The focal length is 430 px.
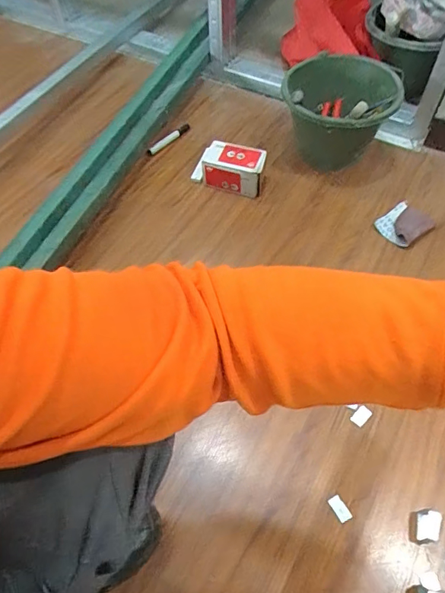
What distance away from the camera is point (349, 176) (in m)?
1.002

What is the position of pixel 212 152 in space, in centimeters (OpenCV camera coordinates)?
(-2.2, -32.3, 97.1)

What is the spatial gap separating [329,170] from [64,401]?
929mm

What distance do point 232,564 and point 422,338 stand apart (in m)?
0.514

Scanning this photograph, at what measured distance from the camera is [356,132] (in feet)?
3.021

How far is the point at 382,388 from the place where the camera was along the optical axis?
25.1cm

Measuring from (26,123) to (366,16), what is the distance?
94.1 cm

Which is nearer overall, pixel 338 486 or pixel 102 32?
pixel 338 486

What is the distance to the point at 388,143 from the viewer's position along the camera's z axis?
1062mm

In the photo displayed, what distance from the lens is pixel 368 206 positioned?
37.33 inches

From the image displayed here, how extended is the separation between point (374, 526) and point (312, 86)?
885 mm

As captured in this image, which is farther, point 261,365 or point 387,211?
point 387,211

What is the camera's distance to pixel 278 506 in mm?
641

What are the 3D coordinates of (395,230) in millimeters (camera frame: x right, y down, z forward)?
(359, -137, 899)

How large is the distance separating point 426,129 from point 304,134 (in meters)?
0.337

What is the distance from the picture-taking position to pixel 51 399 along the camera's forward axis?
205mm

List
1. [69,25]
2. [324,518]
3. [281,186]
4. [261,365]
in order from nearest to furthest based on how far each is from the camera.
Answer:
[261,365] < [324,518] < [281,186] < [69,25]

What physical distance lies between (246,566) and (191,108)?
101.3 centimetres

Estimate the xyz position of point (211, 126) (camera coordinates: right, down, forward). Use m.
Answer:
(-0.028, -0.441, 1.124)

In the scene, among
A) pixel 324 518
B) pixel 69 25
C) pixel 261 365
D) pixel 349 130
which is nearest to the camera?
pixel 261 365

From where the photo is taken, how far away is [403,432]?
2.273ft

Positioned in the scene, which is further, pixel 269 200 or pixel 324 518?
pixel 269 200

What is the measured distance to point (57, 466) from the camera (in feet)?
0.877
